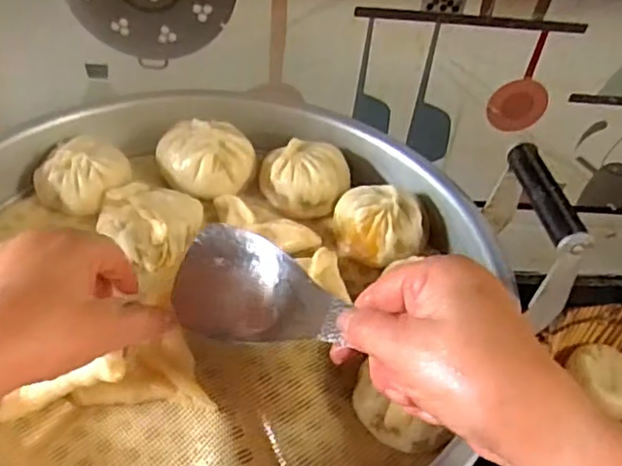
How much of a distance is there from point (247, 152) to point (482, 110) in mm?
284

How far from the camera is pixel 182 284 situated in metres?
0.414

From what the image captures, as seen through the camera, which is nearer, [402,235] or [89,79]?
[402,235]

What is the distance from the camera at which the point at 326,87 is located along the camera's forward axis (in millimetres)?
667

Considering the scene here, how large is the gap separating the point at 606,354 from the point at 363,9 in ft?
1.408

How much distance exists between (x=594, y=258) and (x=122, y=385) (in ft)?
2.261

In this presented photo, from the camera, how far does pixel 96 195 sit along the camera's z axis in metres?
0.511

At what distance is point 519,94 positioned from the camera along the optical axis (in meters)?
0.687

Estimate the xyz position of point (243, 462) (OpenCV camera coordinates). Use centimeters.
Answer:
(-3.9, 13.4, 37.6)

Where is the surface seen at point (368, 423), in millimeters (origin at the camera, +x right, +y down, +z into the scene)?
(35, 116, 396)

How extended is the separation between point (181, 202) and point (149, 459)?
0.670 ft

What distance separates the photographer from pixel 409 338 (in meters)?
0.277

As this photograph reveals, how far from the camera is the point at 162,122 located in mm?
589

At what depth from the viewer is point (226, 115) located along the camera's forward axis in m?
0.592

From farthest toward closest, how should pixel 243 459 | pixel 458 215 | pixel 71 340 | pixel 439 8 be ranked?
pixel 439 8, pixel 458 215, pixel 243 459, pixel 71 340

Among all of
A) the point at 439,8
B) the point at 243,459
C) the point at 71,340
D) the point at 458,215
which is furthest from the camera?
the point at 439,8

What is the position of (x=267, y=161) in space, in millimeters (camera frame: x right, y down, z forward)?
(-38, -62, 559)

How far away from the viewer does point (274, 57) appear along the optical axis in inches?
25.35

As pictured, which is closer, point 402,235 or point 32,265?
point 32,265

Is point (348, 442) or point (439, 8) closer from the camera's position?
point (348, 442)

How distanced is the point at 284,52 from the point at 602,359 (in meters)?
0.449

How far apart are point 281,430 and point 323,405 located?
0.109 feet

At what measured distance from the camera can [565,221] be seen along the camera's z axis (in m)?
0.409
